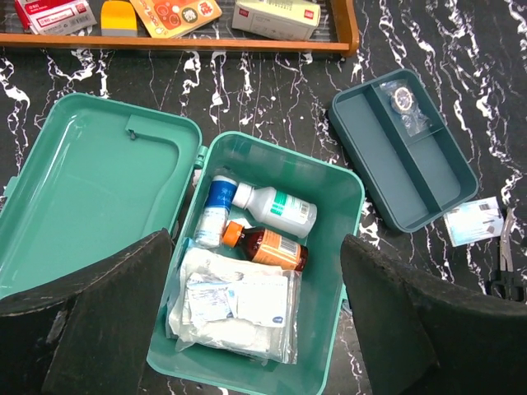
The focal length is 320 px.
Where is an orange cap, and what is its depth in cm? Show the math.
Location: (233, 232)
Edges: (227, 244), (237, 223)
Apparent size = sqrt((237 - 227)^2 + (244 - 223)^2) = 23 px
Real size: about 2.7 cm
Depth = focal length * real size / apparent size = 320 * 2.7 / 23 = 37.6 cm
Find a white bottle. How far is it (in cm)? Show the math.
Location: (273, 207)
Edges: (235, 192), (313, 223)
Apparent size = sqrt((313 - 235)^2 + (223 - 192)^2) = 84 px
Real size: about 9.9 cm
Depth = focal length * real size / apparent size = 320 * 9.9 / 84 = 37.7 cm
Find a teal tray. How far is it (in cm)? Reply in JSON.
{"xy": [417, 176], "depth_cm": 46.0}
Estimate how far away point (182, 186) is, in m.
0.302
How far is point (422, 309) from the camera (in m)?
0.074
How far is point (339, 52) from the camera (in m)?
0.482
